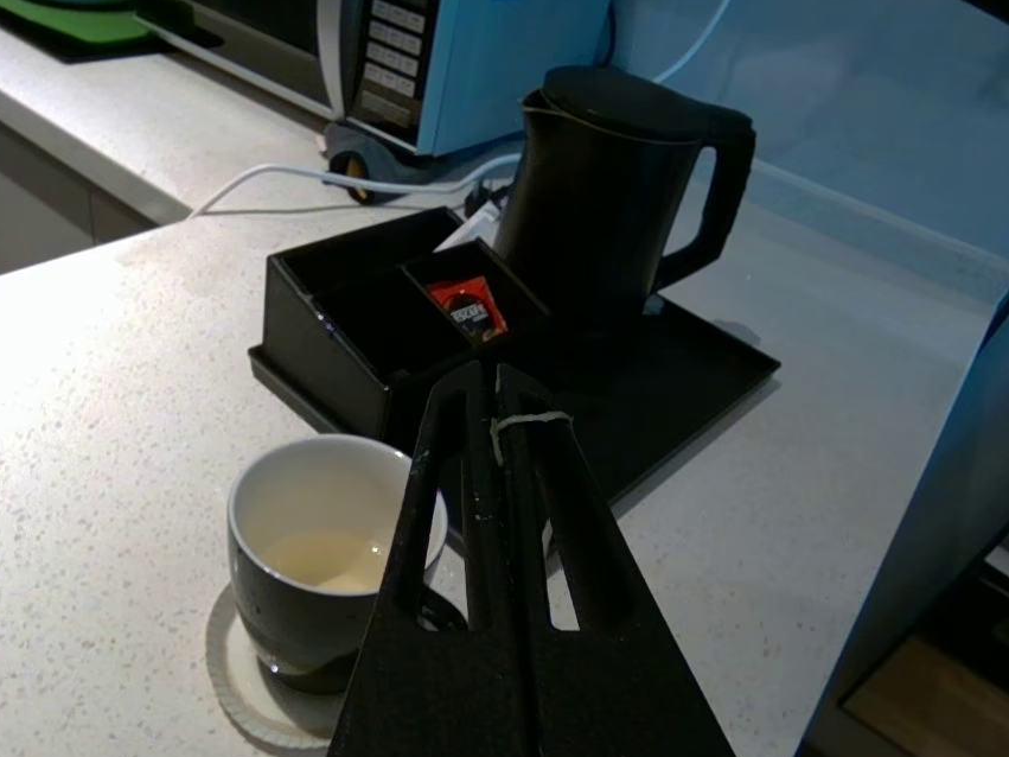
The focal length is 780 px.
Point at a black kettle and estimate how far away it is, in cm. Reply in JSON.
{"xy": [619, 133], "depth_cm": 48.3}
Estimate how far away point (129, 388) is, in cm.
49.5
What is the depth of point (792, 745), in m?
0.39
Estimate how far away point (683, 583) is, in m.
0.45
